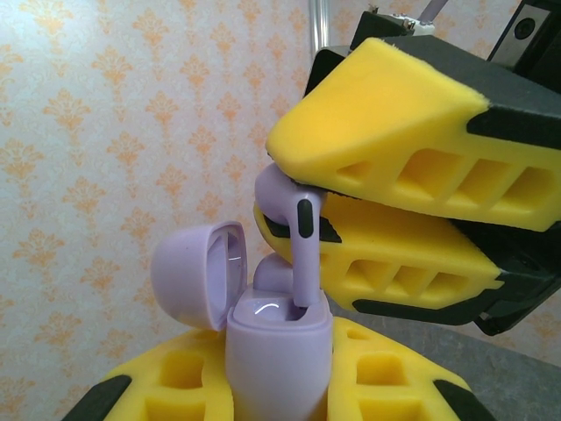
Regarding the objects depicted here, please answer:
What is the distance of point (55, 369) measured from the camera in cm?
50.2

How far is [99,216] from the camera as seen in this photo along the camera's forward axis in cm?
52.3

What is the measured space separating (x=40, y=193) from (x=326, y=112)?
0.515 metres

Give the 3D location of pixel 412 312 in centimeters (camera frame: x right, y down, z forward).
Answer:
(3.9, 2.9, 9.7)

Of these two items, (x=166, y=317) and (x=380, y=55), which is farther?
(x=166, y=317)

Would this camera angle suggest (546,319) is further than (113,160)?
Yes

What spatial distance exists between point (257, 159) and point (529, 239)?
66.2 cm

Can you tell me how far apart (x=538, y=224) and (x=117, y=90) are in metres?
0.567

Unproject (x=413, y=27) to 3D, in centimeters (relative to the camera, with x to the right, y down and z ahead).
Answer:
(6.0, -8.1, 15.1)

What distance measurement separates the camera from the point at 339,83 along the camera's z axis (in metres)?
0.074

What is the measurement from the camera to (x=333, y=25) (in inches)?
31.73

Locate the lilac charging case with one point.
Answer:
[279,350]

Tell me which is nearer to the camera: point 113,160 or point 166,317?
point 113,160

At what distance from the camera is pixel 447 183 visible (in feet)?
0.223

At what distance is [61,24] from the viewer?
18.05 inches

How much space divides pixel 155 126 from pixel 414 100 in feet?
1.863

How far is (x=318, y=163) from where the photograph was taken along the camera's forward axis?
0.217 feet

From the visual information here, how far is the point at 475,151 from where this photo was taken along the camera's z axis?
0.063 meters
